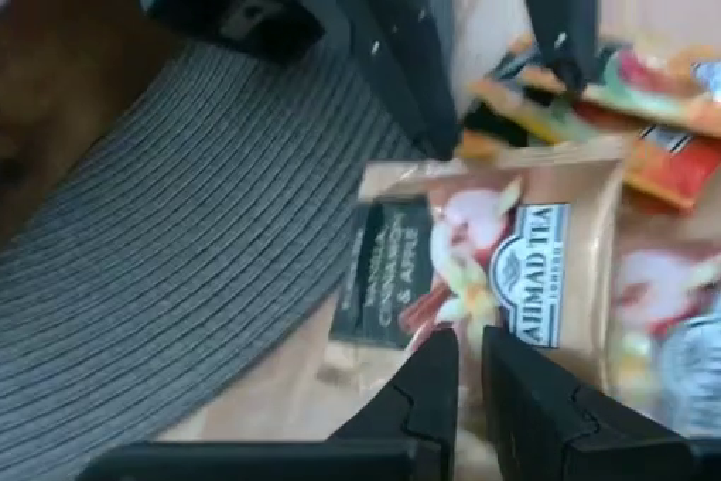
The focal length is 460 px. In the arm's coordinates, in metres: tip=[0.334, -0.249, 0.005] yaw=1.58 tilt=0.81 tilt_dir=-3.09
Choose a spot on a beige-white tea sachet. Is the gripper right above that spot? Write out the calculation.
Beige-white tea sachet: at (489, 261)
Going straight down, the gripper lands at: (463, 350)
Error right in the picture ≈ 0.006 m
Error up in the picture ≈ 0.015 m
Picture right, in the arm's axes = (cos(yaw), sin(yaw)) = (cos(1.58), sin(1.58)) = (-0.009, 1.000)
Picture up, in the arm's axes = (-sin(yaw), cos(yaw)) = (-1.000, -0.009)
Move = error right × picture right + error up × picture up = 0.006 × (-0.009, 1.000) + 0.015 × (-1.000, -0.009) = (-0.015, 0.006) m
Target = tip + move = (0.334, -0.249) + (-0.015, 0.006) = (0.319, -0.243) m
Length of the move = √((-0.015)² + 0.006²) = 0.016 m
Lined up (within 0.02 m)? 0.016 < 0.02, so yes
